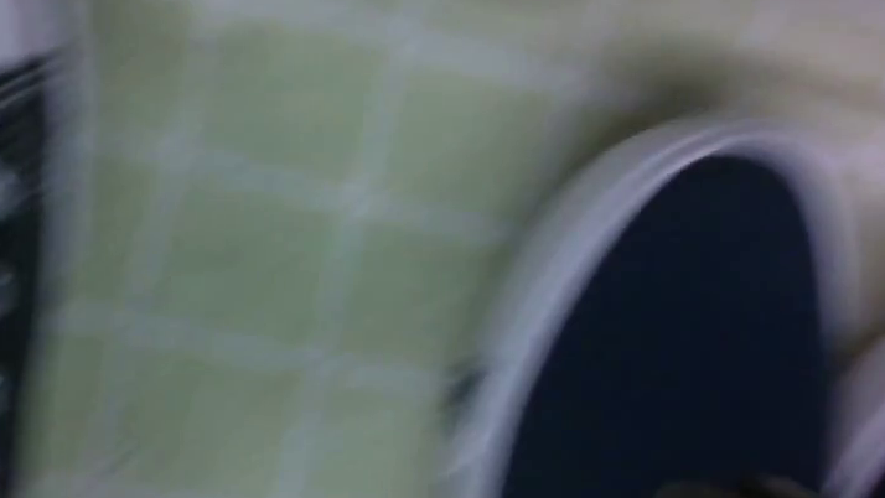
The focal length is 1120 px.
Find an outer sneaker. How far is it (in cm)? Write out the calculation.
Location: (650, 384)
Opposite edges: (464, 400), (823, 456)
Span in the image = sqrt((823 - 464)^2 + (456 - 400)^2) = 363 px
True span ≈ 9.3 cm
Distance = focal length * true span / span in the image = 1120 * 9.3 / 363 = 28.7 cm
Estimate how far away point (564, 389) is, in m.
0.27
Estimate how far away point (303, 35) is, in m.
0.28
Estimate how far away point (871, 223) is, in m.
0.32
